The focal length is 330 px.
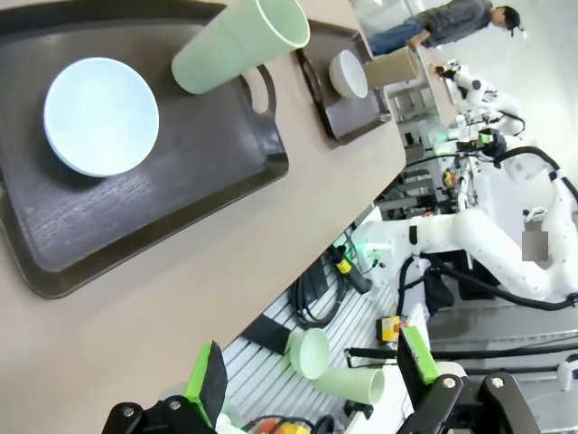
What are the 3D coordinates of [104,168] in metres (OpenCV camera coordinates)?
(-0.170, -0.052, 0.274)

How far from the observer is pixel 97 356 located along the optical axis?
275mm

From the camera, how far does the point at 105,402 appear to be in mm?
269

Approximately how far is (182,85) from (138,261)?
9.10 inches

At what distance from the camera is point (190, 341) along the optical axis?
1.256 feet

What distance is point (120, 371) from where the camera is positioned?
29.4 cm

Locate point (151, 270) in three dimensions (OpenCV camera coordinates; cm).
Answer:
(-15.2, 5.3, 35.0)

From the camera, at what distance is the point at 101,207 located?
291 mm

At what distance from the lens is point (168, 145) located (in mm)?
377

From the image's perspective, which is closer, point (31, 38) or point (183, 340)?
point (31, 38)

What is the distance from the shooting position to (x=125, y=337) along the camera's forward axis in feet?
1.009

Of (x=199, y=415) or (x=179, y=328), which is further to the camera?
(x=179, y=328)

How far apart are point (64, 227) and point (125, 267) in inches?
3.35

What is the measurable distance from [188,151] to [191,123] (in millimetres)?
42

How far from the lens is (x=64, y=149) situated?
9.58 inches

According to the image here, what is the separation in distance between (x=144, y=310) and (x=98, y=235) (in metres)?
0.102

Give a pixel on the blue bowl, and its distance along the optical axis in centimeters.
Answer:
(102, 116), 27.4 centimeters

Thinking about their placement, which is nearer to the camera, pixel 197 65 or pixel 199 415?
pixel 199 415
